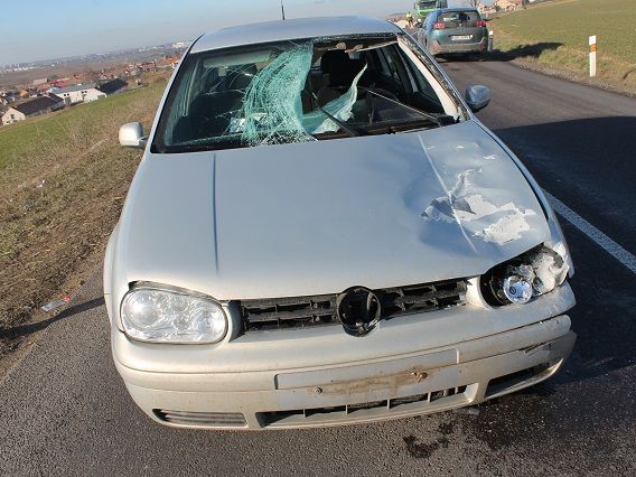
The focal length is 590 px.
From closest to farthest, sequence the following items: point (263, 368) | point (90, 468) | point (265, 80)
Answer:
1. point (263, 368)
2. point (90, 468)
3. point (265, 80)

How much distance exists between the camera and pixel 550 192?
5.53 meters

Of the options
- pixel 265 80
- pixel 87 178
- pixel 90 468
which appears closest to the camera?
pixel 90 468

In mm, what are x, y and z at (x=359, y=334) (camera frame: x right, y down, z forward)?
(151, 343, 2103)

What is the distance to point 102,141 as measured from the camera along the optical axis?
12.7 metres

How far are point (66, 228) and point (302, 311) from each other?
15.8 ft

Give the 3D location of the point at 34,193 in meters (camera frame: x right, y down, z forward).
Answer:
(-4.19, -0.67, 8.77)

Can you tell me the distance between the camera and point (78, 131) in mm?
14884

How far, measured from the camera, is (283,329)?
84.4 inches

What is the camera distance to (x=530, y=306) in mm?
2211

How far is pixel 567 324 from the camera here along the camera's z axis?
2.25m

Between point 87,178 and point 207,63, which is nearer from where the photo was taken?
point 207,63

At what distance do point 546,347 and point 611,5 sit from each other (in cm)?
6199

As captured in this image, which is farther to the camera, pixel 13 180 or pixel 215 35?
pixel 13 180

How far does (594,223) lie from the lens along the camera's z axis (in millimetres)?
4653

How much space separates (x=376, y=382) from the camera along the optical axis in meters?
2.10

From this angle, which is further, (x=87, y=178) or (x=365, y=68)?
(x=87, y=178)

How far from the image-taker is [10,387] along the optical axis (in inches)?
128

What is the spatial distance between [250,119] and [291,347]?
1780mm

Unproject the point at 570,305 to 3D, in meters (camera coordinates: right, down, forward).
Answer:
(0.98, 0.26, 2.26)

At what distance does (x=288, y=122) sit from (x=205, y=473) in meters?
1.91

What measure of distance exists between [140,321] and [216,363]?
35 centimetres

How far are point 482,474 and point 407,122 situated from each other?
1866mm
